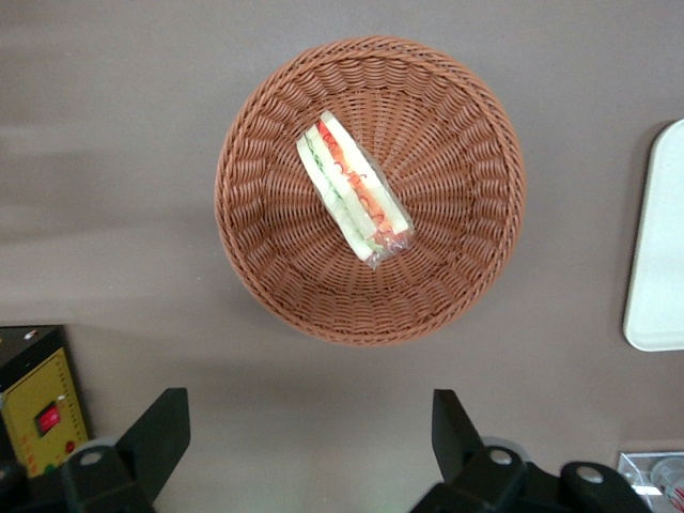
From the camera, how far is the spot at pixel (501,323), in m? 0.492m
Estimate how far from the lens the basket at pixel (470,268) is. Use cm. 42.7cm
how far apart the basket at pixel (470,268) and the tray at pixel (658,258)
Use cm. 22.9cm
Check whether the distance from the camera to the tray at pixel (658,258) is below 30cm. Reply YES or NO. NO
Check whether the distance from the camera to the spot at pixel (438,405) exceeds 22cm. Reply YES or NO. NO
